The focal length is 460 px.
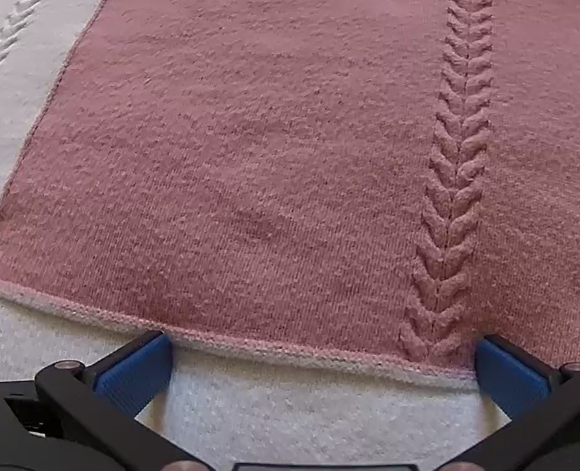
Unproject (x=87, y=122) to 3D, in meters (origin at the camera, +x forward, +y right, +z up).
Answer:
(0.180, -0.085, 0.046)

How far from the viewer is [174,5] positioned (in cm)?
20.1

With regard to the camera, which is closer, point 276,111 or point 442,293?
point 442,293

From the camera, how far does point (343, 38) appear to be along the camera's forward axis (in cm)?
18.4

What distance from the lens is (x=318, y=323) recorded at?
144 millimetres

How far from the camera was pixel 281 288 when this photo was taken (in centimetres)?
14.9

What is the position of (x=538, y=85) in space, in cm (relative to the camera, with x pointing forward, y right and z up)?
(16.9, 10.2, 6.2)

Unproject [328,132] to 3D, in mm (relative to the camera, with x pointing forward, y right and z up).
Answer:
(167, 14, 37)

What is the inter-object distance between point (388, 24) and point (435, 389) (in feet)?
0.486

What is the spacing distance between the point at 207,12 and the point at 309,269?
0.130 metres

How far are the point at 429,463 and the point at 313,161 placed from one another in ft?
0.352

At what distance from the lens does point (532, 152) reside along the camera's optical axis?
15.8cm

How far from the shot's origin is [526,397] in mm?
91

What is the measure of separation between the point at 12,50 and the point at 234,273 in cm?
17.8

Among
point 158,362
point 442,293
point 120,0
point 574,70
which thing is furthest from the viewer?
point 120,0

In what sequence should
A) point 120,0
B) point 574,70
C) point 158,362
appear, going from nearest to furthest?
point 158,362 < point 574,70 < point 120,0

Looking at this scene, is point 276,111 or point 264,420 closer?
point 264,420

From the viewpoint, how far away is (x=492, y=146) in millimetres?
159

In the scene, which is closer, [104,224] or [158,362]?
[158,362]

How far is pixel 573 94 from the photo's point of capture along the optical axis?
16.6cm

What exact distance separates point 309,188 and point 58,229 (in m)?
0.095

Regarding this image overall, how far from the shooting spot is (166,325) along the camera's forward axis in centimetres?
14.7

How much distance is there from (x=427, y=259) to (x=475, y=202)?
1.09 inches
